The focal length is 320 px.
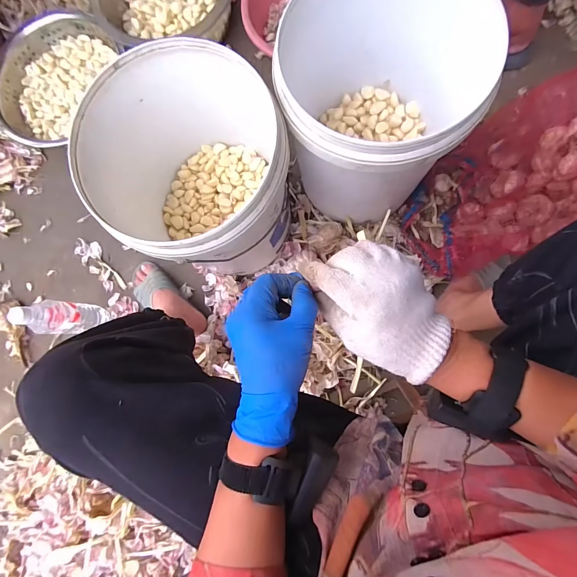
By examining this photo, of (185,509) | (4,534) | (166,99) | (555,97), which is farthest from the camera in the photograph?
(4,534)

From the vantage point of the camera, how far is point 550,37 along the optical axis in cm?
72.2

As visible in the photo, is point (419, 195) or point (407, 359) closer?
point (407, 359)

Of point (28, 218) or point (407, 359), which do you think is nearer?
point (407, 359)

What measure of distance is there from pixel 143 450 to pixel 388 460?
23.3 centimetres

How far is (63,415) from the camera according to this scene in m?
0.298

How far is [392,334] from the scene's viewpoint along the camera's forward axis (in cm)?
26.8

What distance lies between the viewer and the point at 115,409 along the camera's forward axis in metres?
0.306

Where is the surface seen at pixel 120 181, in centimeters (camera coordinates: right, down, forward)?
(-29.4, -18.7, 56.5)

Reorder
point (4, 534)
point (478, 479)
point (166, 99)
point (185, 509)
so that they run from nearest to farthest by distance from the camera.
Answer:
1. point (478, 479)
2. point (185, 509)
3. point (166, 99)
4. point (4, 534)

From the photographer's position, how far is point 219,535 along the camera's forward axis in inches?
10.33

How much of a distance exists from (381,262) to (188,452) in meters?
0.259

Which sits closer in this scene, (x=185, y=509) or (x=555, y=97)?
(x=185, y=509)

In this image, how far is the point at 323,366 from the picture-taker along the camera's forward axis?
71.3cm

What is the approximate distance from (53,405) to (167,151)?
0.512 metres

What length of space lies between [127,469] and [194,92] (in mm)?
587

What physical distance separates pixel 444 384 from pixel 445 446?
0.262 feet

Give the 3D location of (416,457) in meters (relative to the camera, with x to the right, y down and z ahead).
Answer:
(0.124, 0.165, 0.315)

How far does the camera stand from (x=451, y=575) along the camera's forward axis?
7.37 inches

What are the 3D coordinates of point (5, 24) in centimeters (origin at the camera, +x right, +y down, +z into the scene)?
(-71.7, -66.8, 81.8)

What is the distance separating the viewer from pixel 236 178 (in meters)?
0.690

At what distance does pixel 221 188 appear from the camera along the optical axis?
692 mm

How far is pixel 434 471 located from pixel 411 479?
0.96 inches
